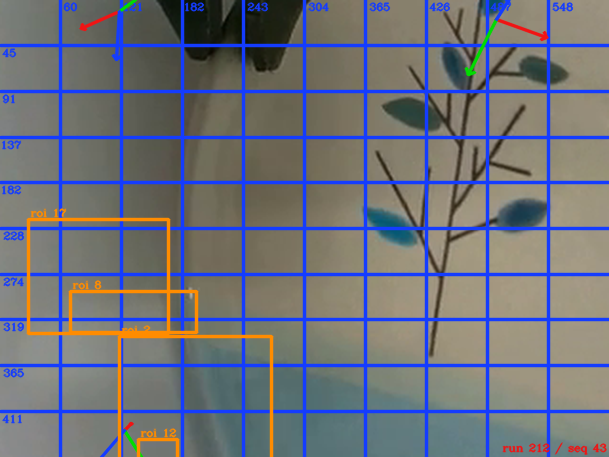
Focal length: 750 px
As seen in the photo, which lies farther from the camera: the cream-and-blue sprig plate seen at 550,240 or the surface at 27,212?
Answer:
cream-and-blue sprig plate seen at 550,240
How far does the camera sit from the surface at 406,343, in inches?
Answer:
5.7
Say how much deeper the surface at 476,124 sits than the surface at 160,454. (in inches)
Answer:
1.1
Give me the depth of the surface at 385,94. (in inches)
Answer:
6.1
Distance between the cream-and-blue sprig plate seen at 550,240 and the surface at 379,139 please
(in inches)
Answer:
1.6
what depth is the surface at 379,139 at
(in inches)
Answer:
6.0
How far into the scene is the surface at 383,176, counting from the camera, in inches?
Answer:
5.9
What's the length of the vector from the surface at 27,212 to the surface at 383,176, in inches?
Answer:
2.7
